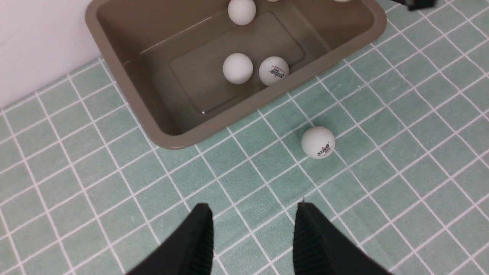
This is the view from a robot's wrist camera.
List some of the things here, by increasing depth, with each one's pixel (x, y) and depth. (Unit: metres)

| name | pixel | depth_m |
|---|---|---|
| white ping pong ball | [318, 142] | 0.406 |
| white ping pong ball | [272, 69] | 0.442 |
| white ping pong ball | [237, 68] | 0.451 |
| brown plastic bin | [166, 57] | 0.498 |

